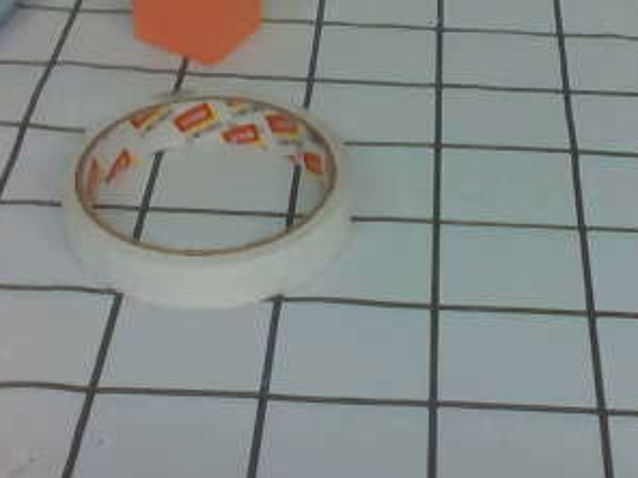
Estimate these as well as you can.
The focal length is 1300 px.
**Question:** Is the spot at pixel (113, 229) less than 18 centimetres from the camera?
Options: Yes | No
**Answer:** No

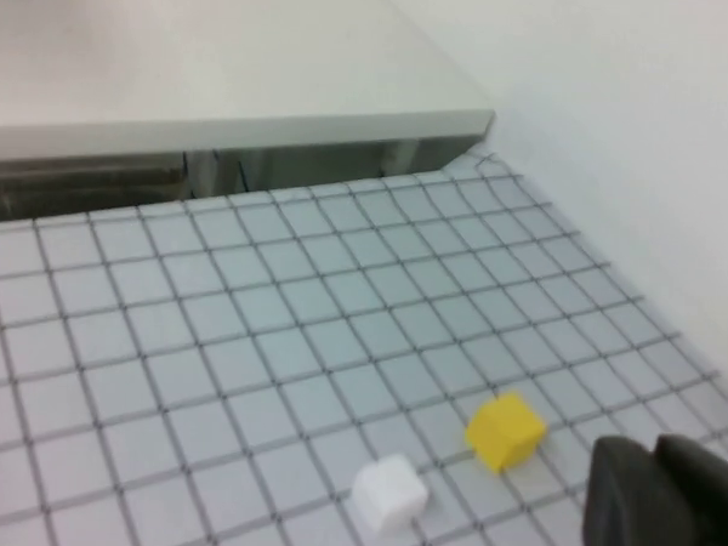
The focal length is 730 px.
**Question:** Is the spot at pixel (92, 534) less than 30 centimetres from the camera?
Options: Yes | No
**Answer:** No

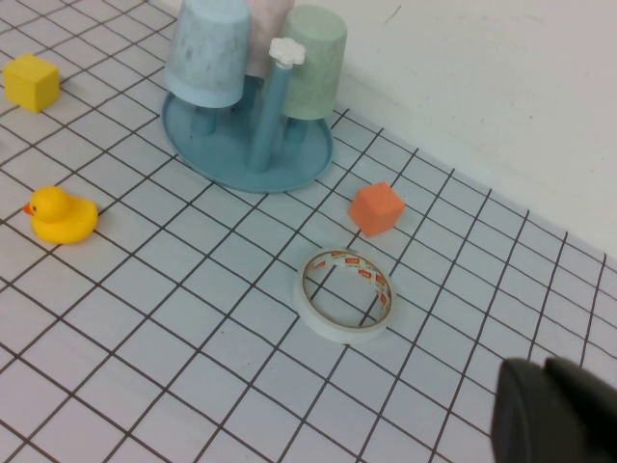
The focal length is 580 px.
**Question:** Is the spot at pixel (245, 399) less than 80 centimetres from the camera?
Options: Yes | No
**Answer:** Yes

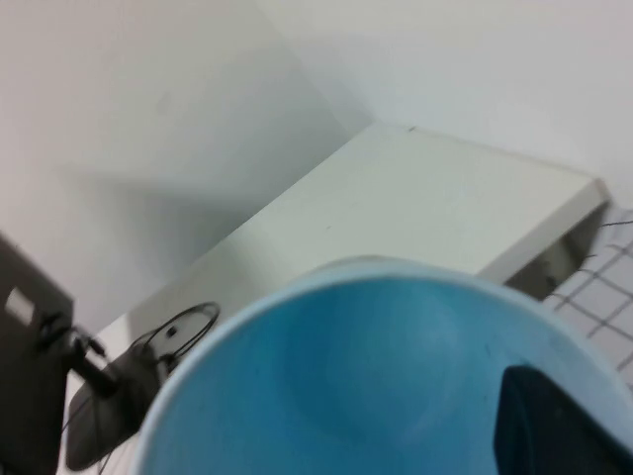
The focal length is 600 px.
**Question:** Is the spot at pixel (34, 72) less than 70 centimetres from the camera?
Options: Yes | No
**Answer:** No

